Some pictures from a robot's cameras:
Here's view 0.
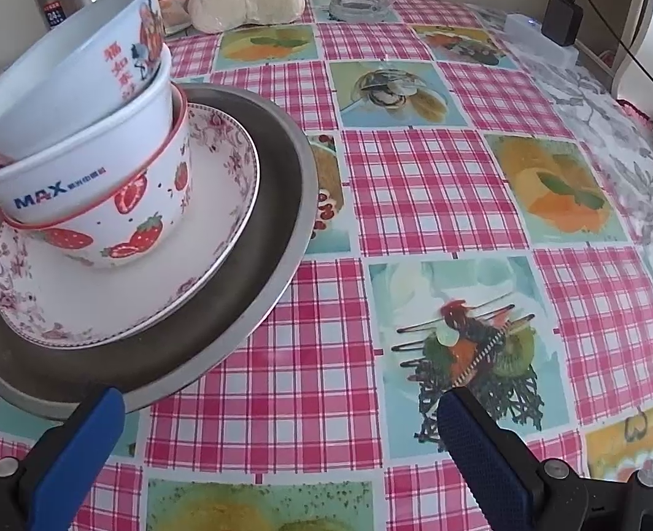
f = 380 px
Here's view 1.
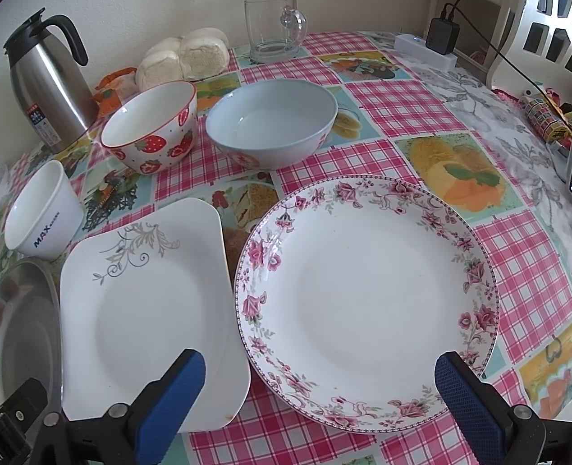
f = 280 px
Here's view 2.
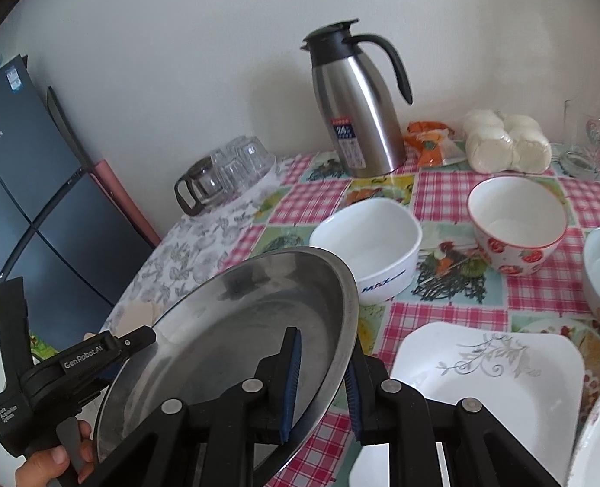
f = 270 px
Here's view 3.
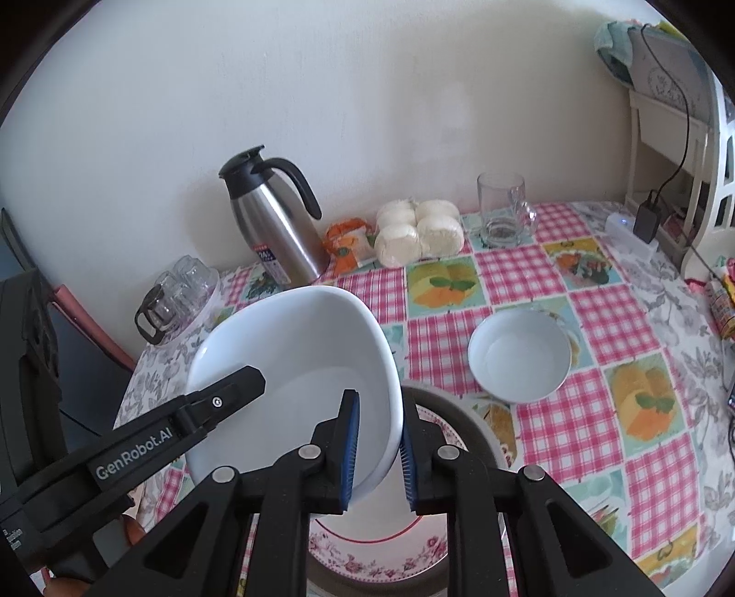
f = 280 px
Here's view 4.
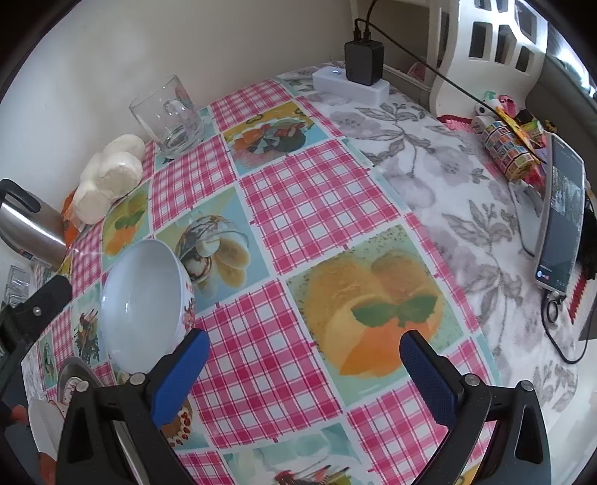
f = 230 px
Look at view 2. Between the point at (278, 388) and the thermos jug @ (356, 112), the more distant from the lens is the thermos jug @ (356, 112).
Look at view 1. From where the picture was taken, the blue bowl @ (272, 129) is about 25.5 centimetres away.
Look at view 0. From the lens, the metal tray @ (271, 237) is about 17.6 centimetres away.
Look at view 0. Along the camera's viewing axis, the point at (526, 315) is 21.4 centimetres out.
